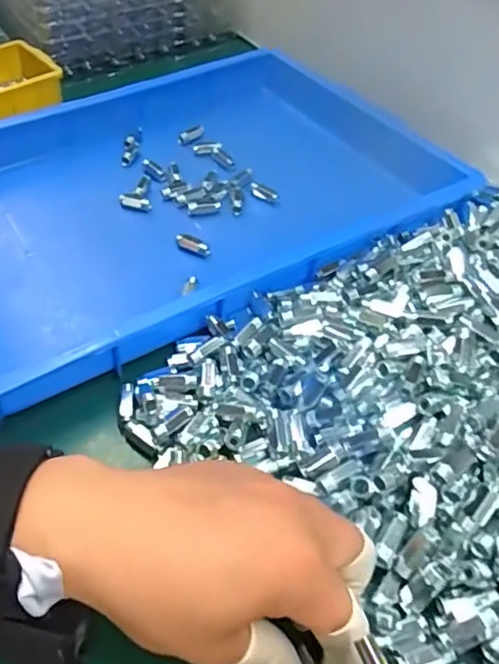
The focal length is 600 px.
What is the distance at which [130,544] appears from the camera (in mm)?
240

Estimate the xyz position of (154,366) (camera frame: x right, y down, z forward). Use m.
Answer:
(-0.064, 0.022, 0.396)

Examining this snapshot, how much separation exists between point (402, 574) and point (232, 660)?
103 mm

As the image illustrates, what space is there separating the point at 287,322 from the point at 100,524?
8.07 inches

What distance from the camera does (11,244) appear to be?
0.47 meters

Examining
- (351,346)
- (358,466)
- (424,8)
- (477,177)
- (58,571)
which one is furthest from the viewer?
(424,8)

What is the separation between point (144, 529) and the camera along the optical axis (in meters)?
0.24

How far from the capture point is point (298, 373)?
39.2 cm

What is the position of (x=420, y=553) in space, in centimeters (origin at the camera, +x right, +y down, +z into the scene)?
(8.1, 10.7, 32.5)

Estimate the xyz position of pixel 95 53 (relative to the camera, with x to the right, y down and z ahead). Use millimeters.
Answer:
(-177, -323, 644)

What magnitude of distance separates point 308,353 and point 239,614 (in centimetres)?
19.1

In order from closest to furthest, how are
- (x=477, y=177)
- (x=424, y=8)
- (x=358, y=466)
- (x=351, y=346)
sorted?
(x=358, y=466) < (x=351, y=346) < (x=477, y=177) < (x=424, y=8)

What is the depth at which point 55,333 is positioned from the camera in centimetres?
41.5

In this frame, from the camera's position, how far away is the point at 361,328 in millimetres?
397

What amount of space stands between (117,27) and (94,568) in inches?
23.92

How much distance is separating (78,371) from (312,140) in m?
0.40

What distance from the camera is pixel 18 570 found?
0.23 m

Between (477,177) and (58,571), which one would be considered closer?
(58,571)

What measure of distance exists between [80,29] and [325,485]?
1.791ft

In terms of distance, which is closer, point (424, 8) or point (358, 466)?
point (358, 466)

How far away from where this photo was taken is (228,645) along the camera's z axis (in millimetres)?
255

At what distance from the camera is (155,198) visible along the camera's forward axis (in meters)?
0.52

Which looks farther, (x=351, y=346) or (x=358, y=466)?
(x=351, y=346)
